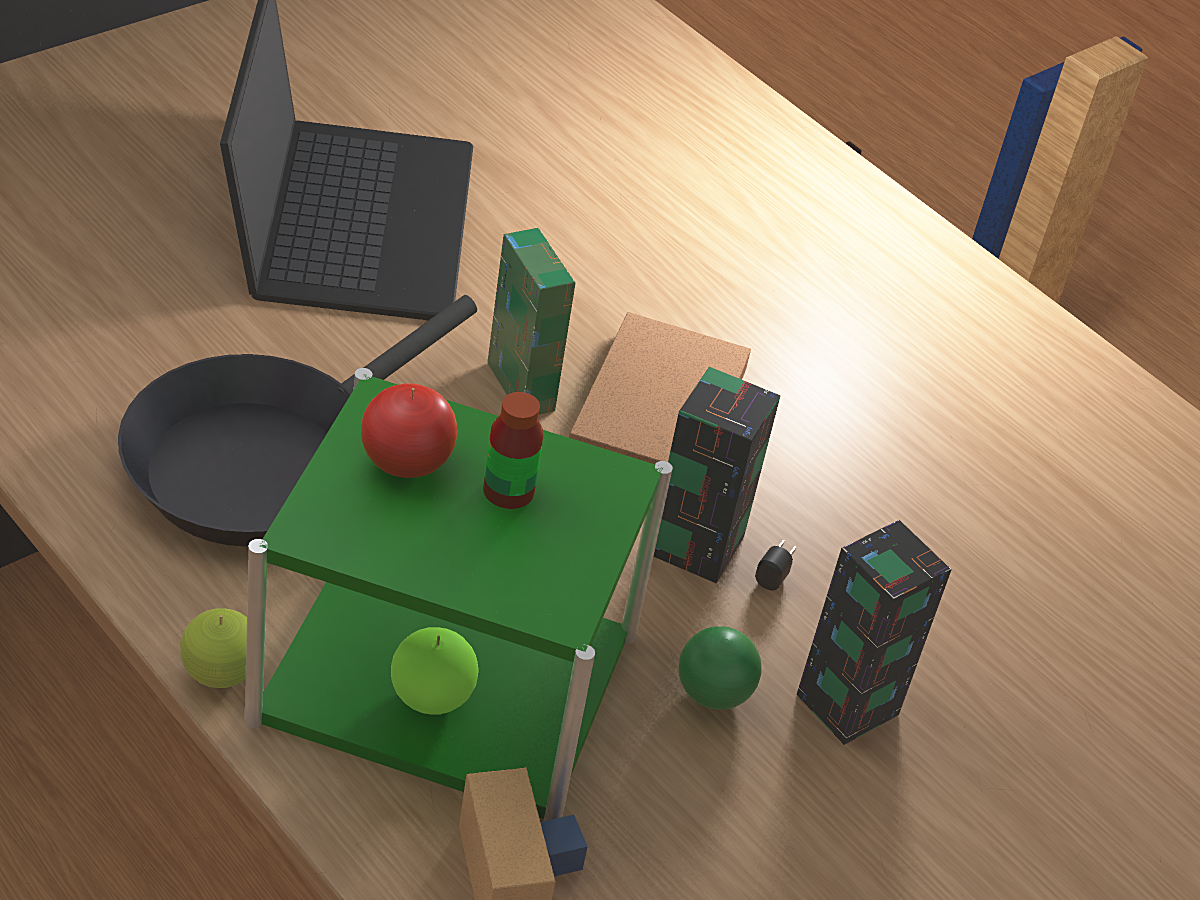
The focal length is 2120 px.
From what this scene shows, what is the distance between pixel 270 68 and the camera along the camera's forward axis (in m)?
2.274

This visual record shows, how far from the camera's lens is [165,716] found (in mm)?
2832

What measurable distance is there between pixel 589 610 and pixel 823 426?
1.941 feet

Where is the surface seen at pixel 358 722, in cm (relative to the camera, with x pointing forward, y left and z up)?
(180.7, 20.6, -23.3)

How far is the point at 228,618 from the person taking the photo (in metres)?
1.810

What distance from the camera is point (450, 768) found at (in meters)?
1.785

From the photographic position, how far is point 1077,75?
3010mm

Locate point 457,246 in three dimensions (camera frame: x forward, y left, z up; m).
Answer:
(2.292, 0.154, 0.220)

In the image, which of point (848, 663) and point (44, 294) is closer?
point (848, 663)

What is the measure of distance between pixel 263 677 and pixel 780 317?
784mm

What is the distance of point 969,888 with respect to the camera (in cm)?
178.6

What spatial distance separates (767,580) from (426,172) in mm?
680

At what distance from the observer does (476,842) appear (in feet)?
5.544

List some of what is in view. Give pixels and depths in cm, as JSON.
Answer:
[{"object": "bottle", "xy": [514, 452], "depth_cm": 168.2}, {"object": "plug", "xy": [774, 567], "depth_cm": 197.8}]

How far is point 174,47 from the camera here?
2509 mm

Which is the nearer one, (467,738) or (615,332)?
(467,738)

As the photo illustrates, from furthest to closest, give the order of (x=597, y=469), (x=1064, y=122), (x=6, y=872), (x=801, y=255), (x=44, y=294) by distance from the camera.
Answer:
1. (x=1064, y=122)
2. (x=6, y=872)
3. (x=801, y=255)
4. (x=44, y=294)
5. (x=597, y=469)

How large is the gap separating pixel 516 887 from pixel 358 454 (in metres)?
0.377
